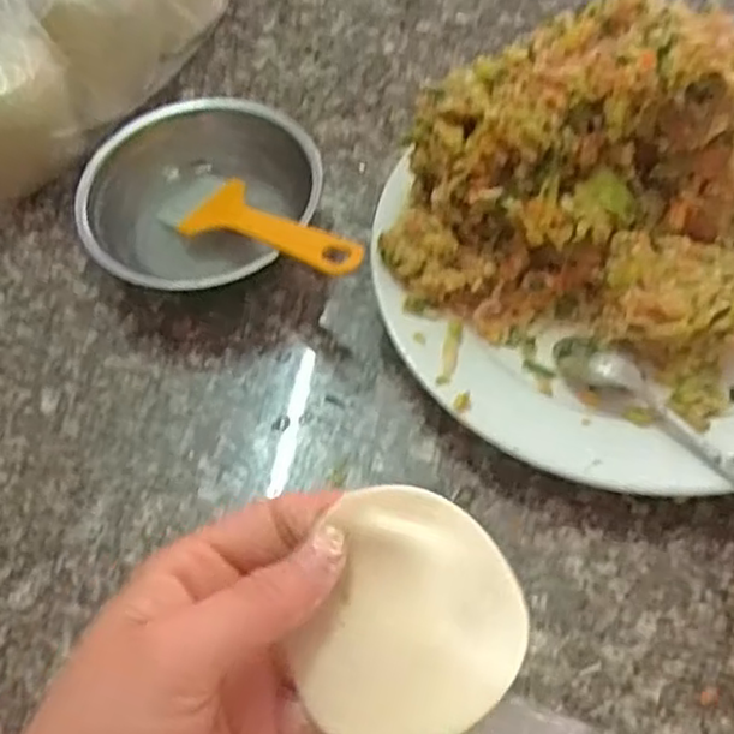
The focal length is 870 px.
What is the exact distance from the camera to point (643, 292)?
37.1 cm

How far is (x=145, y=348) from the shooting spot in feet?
1.409

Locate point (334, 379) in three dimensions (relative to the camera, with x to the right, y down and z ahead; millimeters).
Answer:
(-15, 6, 412)

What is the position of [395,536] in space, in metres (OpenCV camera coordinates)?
(0.008, 0.047, 0.237)

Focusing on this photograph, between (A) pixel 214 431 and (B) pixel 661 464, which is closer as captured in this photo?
(B) pixel 661 464

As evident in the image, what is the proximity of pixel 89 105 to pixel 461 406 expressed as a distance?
28.1 centimetres

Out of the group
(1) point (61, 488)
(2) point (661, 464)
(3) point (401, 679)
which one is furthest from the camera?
(1) point (61, 488)

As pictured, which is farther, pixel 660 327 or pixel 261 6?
pixel 261 6

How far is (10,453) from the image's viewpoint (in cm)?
40.5

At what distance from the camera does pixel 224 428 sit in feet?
1.328

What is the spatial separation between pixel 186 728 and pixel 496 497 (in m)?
0.197

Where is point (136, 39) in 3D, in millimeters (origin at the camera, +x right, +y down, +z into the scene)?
(-131, -186, 491)

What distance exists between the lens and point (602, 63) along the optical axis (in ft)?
1.199

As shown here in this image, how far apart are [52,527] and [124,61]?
267mm

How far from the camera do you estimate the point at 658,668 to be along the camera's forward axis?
336 millimetres

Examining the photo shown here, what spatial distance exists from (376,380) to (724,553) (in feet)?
0.549

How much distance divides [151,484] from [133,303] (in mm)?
105

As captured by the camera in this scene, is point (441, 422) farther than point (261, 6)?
No

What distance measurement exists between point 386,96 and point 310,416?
0.213 metres

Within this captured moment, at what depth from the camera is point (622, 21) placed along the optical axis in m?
0.373

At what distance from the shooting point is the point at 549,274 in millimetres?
392

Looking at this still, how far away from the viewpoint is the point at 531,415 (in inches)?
14.61

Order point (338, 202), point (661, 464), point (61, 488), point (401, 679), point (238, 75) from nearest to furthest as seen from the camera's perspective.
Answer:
point (401, 679) < point (661, 464) < point (61, 488) < point (338, 202) < point (238, 75)
